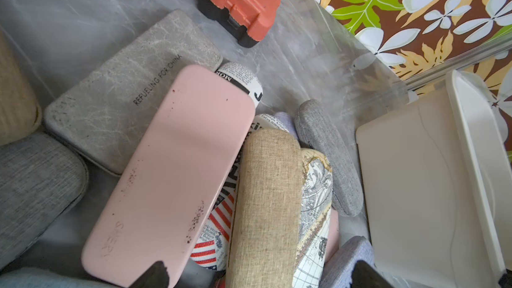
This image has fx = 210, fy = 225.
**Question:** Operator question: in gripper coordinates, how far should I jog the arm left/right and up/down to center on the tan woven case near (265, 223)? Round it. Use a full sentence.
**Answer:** To center the tan woven case near (265, 223) on the tool axis, the gripper moves 0.01 metres right and 0.04 metres down.

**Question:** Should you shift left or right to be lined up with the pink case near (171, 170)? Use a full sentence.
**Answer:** To reach the pink case near (171, 170), the hand has to go left.

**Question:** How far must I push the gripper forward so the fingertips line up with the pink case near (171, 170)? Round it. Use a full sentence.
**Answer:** The approach depth from the fingertips to the pink case near (171, 170) is about 0.07 metres.

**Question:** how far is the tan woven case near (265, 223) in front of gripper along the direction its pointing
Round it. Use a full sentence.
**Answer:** The forward distance from the fingertips along the approach axis to the tan woven case near (265, 223) is 0.07 metres.

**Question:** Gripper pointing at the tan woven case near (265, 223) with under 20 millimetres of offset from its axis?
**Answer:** Nope

